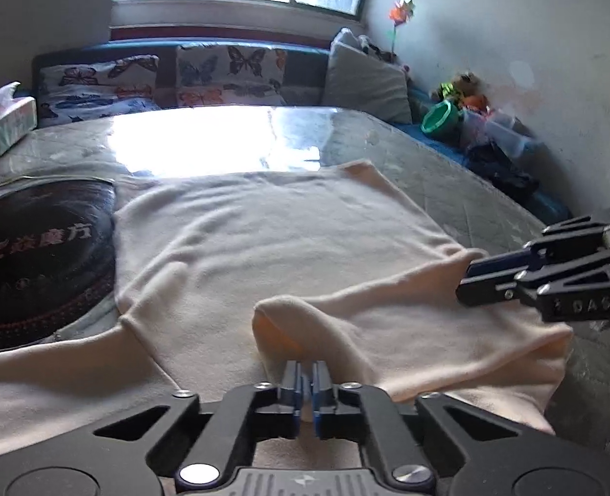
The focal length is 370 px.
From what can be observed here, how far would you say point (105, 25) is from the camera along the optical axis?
1453 mm

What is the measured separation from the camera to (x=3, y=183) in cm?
31.3

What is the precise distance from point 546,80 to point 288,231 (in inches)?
84.30

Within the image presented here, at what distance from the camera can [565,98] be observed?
4.968 ft

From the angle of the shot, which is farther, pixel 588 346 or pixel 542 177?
pixel 542 177

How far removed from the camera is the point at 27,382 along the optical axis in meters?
0.147

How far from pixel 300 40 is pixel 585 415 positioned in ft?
9.154

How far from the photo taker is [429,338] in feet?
0.684

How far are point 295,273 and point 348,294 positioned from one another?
0.165ft

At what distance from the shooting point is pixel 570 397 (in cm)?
20.0

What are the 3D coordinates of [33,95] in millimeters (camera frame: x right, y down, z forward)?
(-1283, -764, 1259)

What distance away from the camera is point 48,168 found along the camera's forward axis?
13.86 inches

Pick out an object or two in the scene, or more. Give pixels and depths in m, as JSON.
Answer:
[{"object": "cuff", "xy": [285, 324], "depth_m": 0.175}, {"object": "table", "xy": [476, 187], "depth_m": 0.513}, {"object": "round black hotplate", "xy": [15, 261], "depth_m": 0.224}]

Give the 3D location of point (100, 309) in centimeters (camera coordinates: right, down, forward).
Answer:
(-13.2, 3.7, 20.5)

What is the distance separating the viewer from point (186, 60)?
5.345ft

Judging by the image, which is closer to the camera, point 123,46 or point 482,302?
point 482,302

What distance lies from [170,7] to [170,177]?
96.44 inches

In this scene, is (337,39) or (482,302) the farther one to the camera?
(337,39)
